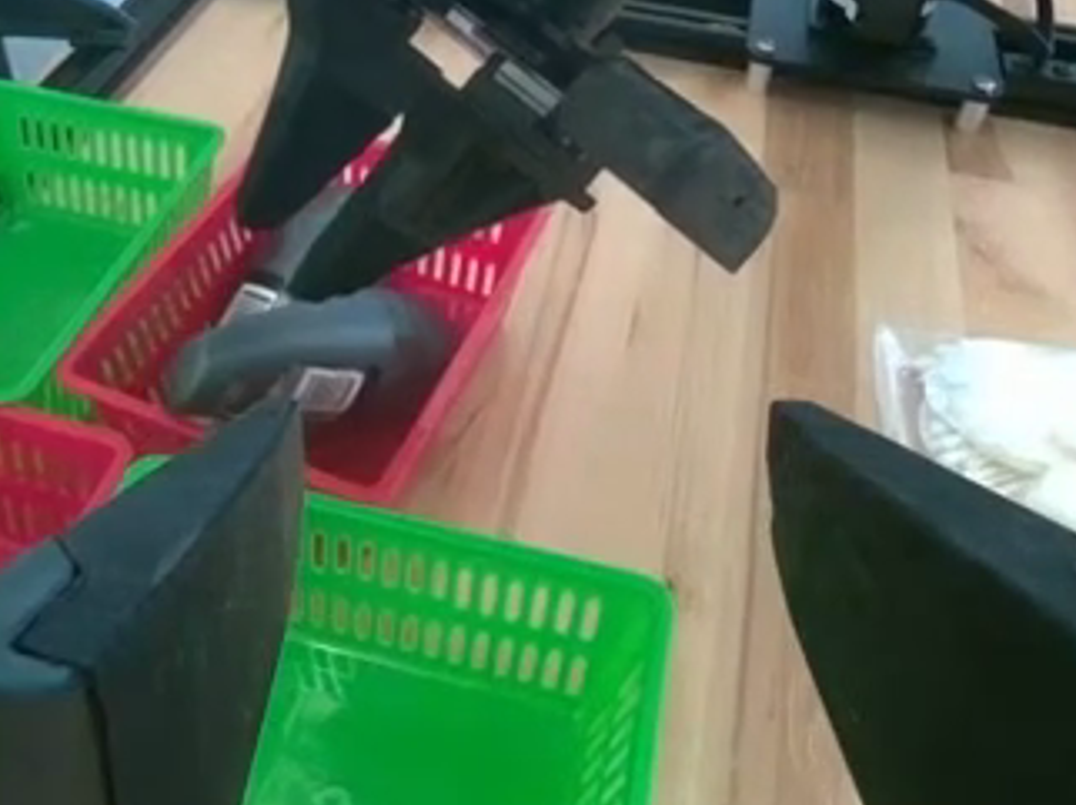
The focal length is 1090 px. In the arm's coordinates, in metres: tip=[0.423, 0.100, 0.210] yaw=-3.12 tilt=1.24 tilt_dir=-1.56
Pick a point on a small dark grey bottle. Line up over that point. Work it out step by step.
Small dark grey bottle: at (322, 352)
Going straight down, the gripper lands: below the image
Error right in the image ≈ -0.047 m
Error up in the image ≈ 0.166 m
Image right, in the arm's axes = (cos(yaw), sin(yaw)) = (cos(-3.12), sin(-3.12)) = (-1.000, -0.022)
Image up, in the arm's axes = (-sin(yaw), cos(yaw)) = (0.022, -1.000)
Move = error right × image right + error up × image up = -0.047 × (-1.000, -0.022) + 0.166 × (0.022, -1.000) = (0.051, -0.165) m
New position = tip + move = (0.423, 0.100) + (0.051, -0.165) = (0.474, -0.065) m
Distance to move = √(0.051² + (-0.165)²) = 0.173 m
Already lined up (within 0.02 m)? 0.173 ≥ 0.02, so no
